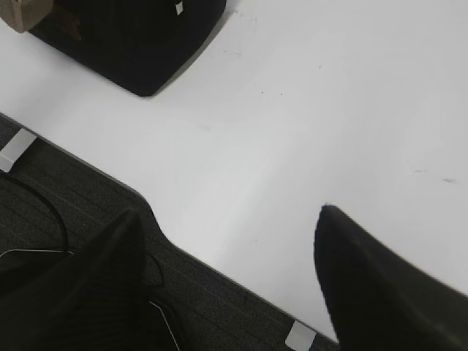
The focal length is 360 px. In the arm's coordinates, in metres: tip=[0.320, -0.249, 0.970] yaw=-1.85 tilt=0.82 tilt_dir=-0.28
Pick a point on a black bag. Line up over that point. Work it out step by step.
Black bag: pixel (138, 37)
Going straight down, the gripper lands at: (228, 282)
Offset right in the picture: about -0.079 m
Offset up in the picture: about 0.207 m
Picture right, in the arm's axes = (cos(yaw), sin(yaw)) = (cos(-1.85), sin(-1.85)) = (-0.276, -0.961)
Picture up, in the arm's axes = (-sin(yaw), cos(yaw)) = (0.961, -0.276)
Move = offset right * picture right + offset up * picture up = -0.079 * (-0.276, -0.961) + 0.207 * (0.961, -0.276) = (0.221, 0.019) m
Goal = tip + move = (0.320, -0.249) + (0.221, 0.019) = (0.541, -0.230) m
Distance to move = sqrt(0.221^2 + 0.019^2) = 0.222 m
Lined up before the move (within 0.02 m)? 0.222 >= 0.02, so no
